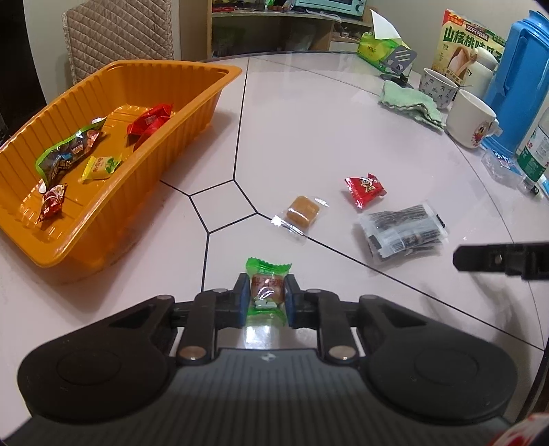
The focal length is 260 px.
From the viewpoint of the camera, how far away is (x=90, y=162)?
22.0 cm

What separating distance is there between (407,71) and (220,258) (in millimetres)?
604

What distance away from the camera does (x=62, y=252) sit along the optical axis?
0.10m

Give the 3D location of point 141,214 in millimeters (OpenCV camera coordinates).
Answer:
(-110, -2, 205)

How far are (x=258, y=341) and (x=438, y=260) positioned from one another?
0.593ft

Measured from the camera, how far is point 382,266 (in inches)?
7.69

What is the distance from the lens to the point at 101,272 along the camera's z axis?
167 millimetres

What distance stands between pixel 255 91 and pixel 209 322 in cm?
36.4

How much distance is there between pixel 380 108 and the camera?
37.8cm

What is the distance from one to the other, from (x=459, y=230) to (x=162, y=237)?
30.3 centimetres

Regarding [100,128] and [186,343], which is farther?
[100,128]

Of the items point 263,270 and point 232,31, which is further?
point 232,31

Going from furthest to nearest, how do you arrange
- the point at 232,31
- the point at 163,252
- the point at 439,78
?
the point at 232,31
the point at 439,78
the point at 163,252

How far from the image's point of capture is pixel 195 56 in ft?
2.93

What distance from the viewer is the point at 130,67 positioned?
0.28 metres

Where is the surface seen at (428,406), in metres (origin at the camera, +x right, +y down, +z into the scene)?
(0.034, 0.040, 0.034)

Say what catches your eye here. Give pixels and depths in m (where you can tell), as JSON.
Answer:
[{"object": "green candy", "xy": [267, 291], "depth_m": 0.141}, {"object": "flask", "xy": [521, 79]}, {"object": "tray", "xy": [113, 219], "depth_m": 0.166}, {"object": "black packet", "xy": [403, 230], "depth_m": 0.189}]

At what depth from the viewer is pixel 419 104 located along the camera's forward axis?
351 mm
